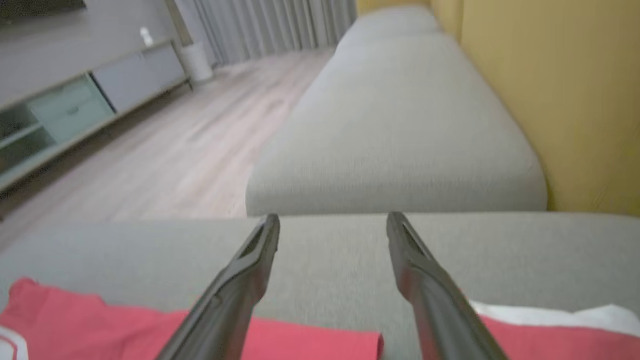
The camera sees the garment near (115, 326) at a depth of 9.6 in.
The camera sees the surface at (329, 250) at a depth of 12.3 in.
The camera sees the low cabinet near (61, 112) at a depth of 68.3 in.
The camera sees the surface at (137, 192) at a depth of 52.8 in.
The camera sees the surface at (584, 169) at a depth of 14.4 in.
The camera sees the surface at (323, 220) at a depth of 14.9 in.
